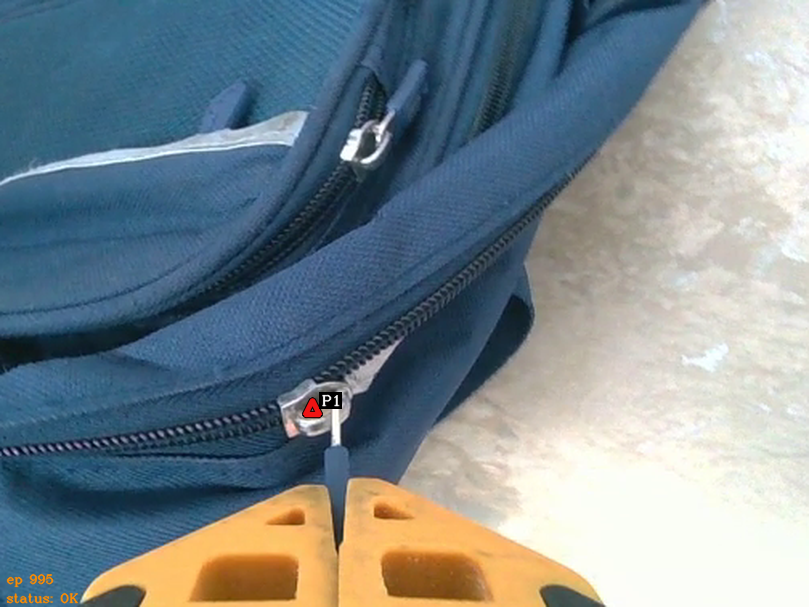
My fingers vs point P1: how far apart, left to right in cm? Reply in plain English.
The left-right offset of point P1 with respect to the end effector is 0.6 cm left.
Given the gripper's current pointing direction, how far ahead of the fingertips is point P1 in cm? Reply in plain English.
The forward offset of point P1 from the gripper's fingertips along the gripper's axis is 1.8 cm.
